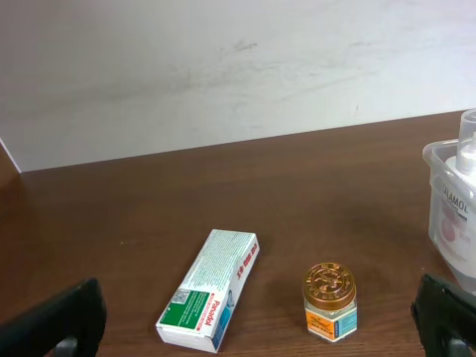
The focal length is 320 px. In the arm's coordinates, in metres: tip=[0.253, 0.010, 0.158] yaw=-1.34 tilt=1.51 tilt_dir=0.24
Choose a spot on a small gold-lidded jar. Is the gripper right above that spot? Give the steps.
Small gold-lidded jar: pixel (328, 281)
Where the gripper would land: below the image
Gap right in the image ≈ 0.032 m
Gap up in the image ≈ 0.106 m
Image right, in the arm's axes = (cos(yaw), sin(yaw)) = (cos(-1.34), sin(-1.34)) = (0.229, -0.973)
Image up, in the arm's axes = (-sin(yaw), cos(yaw)) = (0.973, 0.229)
Move = gap right · image right + gap up · image up = 0.032 · (0.229, -0.973) + 0.106 · (0.973, 0.229) = (0.110, -0.007) m
New position = tip + move = (0.253, 0.010) + (0.110, -0.007) = (0.363, 0.003) m
Length of the move = √(0.110² + (-0.007)²) = 0.110 m
Lined up (within 0.02 m)? 0.110 ≥ 0.02, so no
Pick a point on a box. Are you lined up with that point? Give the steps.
Box: pixel (192, 323)
Where the gripper would land: below the image
Gap right in the image ≈ -0.077 m
Gap up in the image ≈ 0.096 m
Image right, in the arm's axes = (cos(yaw), sin(yaw)) = (cos(-1.34), sin(-1.34)) = (0.229, -0.973)
Image up, in the arm's axes = (-sin(yaw), cos(yaw)) = (0.973, 0.229)
Move = gap right · image right + gap up · image up = -0.077 · (0.229, -0.973) + 0.096 · (0.973, 0.229) = (0.076, 0.097) m
New position = tip + move = (0.253, 0.010) + (0.076, 0.097) = (0.329, 0.107) m
Length of the move = √(0.076² + 0.097²) = 0.123 m
Lined up (within 0.02 m)? 0.123 ≥ 0.02, so no
